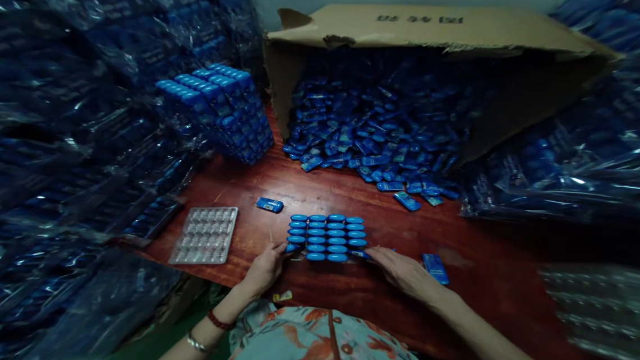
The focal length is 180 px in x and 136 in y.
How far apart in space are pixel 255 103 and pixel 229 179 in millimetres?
288

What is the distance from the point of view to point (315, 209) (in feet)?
1.523

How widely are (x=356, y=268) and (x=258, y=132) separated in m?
0.517

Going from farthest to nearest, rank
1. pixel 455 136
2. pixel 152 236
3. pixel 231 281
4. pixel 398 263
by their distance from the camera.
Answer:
pixel 455 136 > pixel 152 236 > pixel 231 281 > pixel 398 263

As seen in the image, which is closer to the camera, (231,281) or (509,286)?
(231,281)

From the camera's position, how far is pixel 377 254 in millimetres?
317

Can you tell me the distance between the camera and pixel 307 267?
1.237 feet

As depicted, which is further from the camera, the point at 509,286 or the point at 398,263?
the point at 509,286

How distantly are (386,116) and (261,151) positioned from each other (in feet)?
1.249

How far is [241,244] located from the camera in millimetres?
396

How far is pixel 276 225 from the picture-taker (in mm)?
431

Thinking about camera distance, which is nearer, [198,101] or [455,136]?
[198,101]

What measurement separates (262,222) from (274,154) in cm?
30.3

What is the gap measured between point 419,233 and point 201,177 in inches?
24.73

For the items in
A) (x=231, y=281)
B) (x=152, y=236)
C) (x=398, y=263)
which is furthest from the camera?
(x=152, y=236)

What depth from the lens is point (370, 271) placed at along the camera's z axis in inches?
14.90

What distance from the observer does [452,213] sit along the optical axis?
482 mm

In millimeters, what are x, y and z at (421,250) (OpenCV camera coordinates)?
(225, 213, 417)

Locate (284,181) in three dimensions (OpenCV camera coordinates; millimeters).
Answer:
(-108, 6, 516)

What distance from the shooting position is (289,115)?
1.777ft

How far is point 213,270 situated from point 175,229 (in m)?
0.171

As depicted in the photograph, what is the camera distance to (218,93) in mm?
324

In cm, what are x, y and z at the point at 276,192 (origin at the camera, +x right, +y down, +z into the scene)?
(-12.8, 4.7, 49.3)
